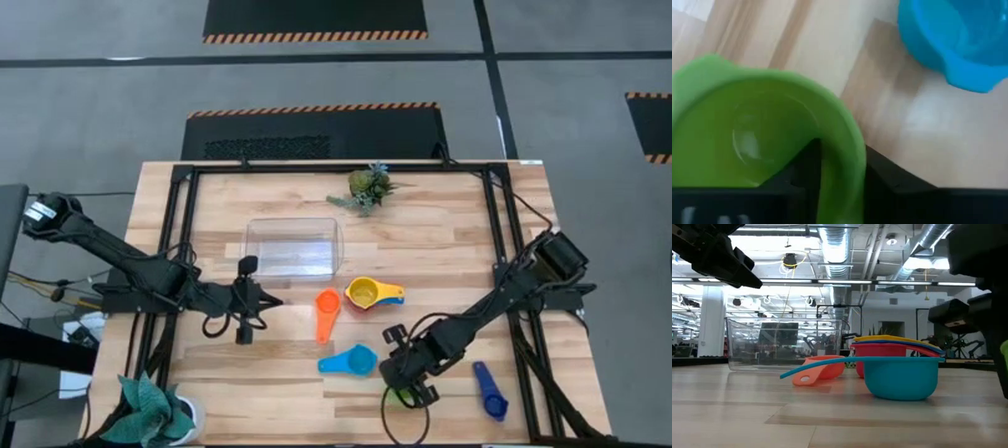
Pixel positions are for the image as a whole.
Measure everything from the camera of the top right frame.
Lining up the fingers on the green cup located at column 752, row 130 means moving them 4.4 cm to the left and 1.1 cm up.
